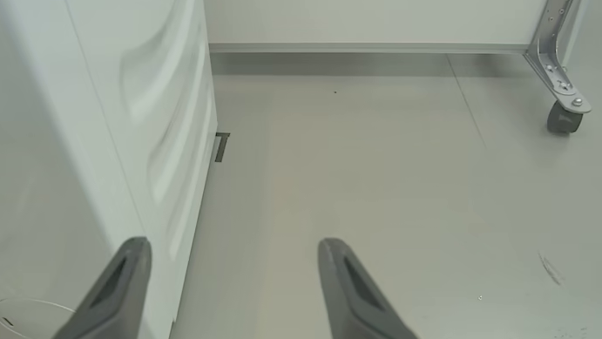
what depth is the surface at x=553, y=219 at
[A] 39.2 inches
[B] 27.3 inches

[B] 27.3 inches

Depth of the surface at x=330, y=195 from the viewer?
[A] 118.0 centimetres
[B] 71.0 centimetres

[B] 71.0 centimetres

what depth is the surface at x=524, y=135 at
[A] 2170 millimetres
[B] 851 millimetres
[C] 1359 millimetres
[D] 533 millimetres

[B] 851 millimetres

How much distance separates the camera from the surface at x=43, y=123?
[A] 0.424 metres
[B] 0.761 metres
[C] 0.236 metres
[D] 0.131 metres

[C] 0.236 metres

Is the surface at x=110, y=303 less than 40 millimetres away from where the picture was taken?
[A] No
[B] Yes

[A] No

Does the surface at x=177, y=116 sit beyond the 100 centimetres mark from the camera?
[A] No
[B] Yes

[A] No

